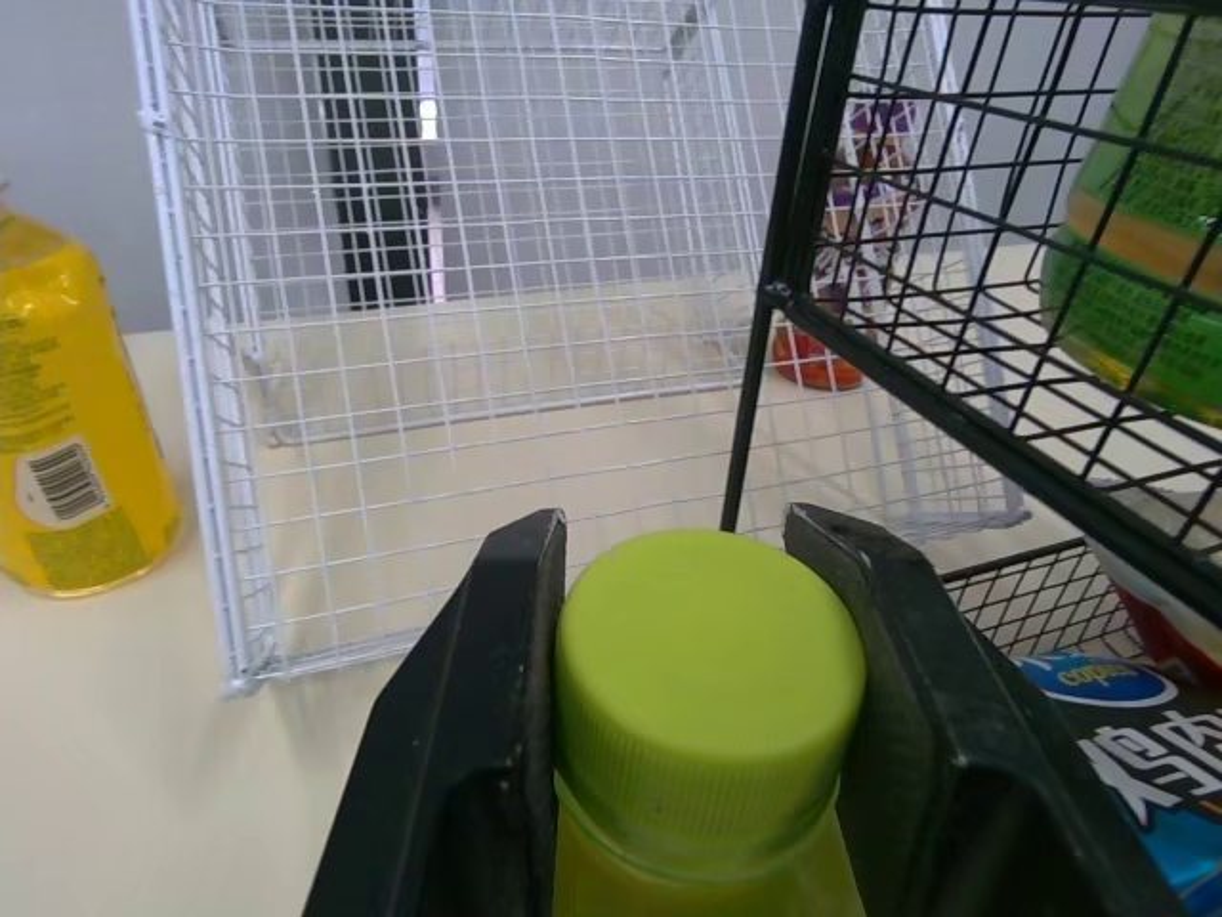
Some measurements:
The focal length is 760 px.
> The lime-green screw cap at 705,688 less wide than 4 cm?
yes
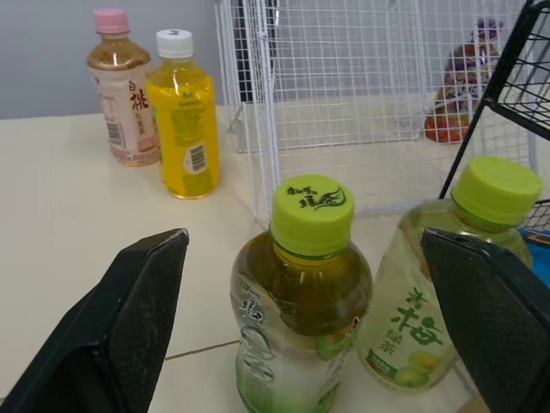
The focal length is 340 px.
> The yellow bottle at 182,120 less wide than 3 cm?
no
